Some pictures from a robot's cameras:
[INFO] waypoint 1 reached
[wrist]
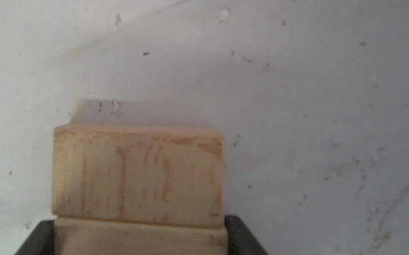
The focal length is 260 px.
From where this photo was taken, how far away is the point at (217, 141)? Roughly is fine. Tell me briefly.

The camera is 85mm from the point at (217, 141).

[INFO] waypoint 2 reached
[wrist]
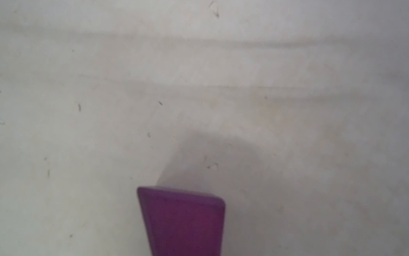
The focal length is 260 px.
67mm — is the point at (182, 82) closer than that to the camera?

no

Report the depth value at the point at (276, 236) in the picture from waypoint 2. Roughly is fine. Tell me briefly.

I'd say 101mm.

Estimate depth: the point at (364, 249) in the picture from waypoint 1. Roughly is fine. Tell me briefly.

Approximately 117mm.

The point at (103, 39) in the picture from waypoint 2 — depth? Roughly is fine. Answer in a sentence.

The camera is 115mm from the point at (103, 39) in the picture from waypoint 2.

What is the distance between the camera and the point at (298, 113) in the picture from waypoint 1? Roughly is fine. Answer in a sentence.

The point at (298, 113) in the picture from waypoint 1 sits about 109mm away.

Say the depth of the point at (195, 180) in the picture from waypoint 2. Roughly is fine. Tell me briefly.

Close to 104mm.

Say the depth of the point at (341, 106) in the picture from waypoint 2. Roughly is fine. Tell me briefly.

Approximately 111mm.

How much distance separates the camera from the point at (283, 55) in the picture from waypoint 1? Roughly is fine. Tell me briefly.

Somewhere near 106mm.

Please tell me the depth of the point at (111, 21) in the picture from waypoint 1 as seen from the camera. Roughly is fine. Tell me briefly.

Maybe 95mm.

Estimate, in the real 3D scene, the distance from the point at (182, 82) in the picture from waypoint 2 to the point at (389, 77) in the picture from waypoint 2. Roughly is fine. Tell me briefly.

About 84mm.

